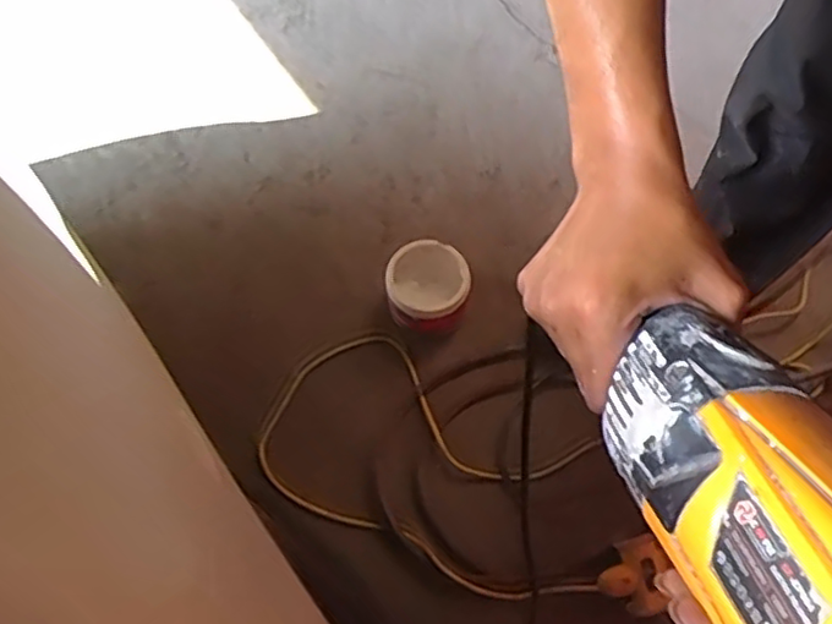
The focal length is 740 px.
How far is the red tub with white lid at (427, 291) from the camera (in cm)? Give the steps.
Opposite edges: (427, 239), (427, 331)
Actual size ≈ 12.2 cm
Size in pixels = 331 - 239 = 92 px
Depth = focal length · actual size / size in pixels = 740 · 12.2 / 92 = 98.1 cm
